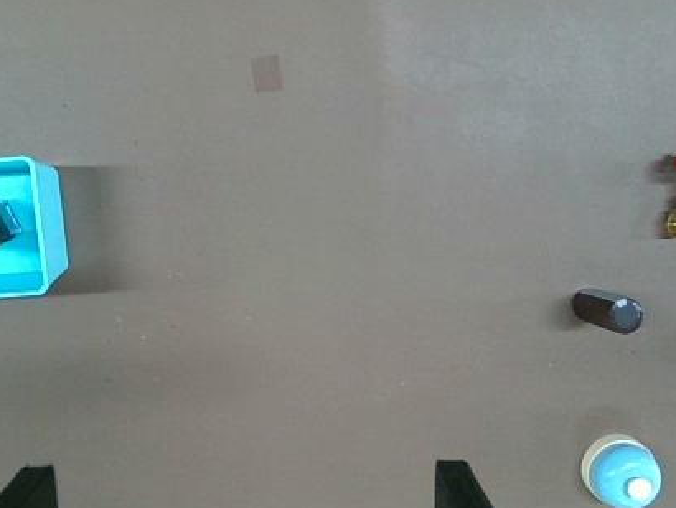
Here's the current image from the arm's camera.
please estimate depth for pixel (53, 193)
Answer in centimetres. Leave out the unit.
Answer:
51.5
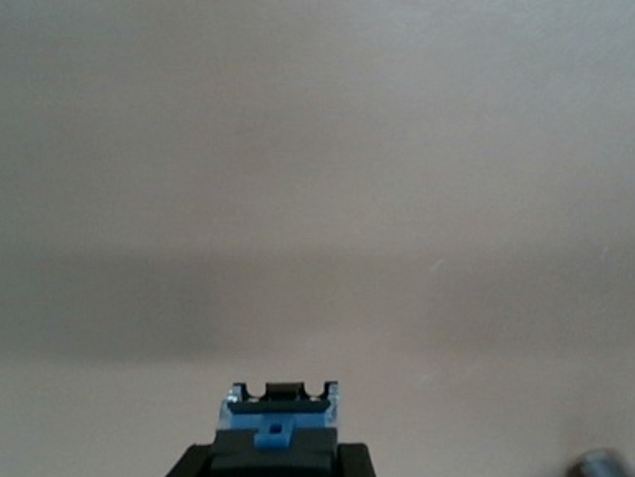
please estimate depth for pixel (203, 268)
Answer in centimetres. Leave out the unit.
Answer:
25.1
